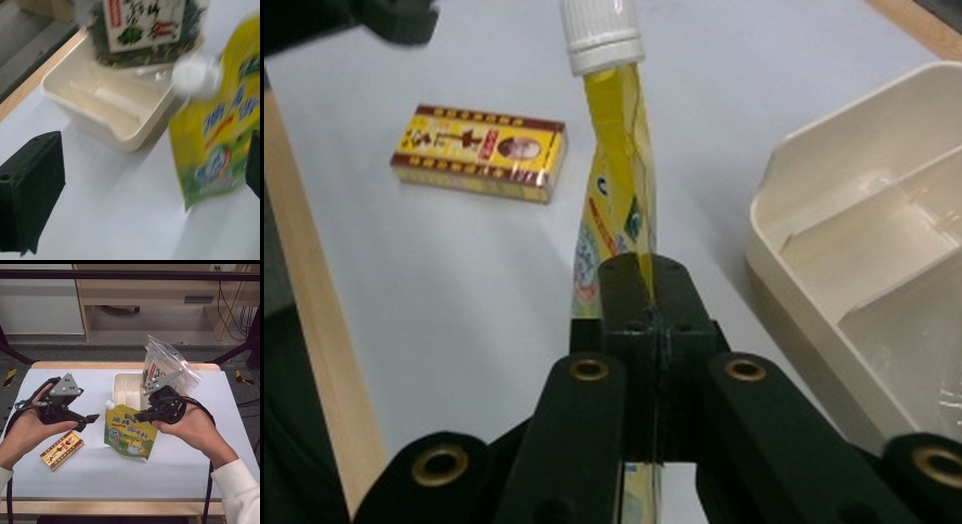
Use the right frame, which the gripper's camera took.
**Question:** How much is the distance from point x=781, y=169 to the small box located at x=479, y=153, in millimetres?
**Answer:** I get 205 millimetres.

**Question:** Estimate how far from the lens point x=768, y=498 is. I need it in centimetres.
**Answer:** Looks like 5 centimetres.

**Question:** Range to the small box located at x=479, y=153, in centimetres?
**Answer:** It's roughly 34 centimetres from the lens.

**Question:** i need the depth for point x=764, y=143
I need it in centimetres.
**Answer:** It's 36 centimetres away.

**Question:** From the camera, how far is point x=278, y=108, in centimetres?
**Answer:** I'd estimate 41 centimetres.

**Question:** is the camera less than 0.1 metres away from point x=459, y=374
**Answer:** no

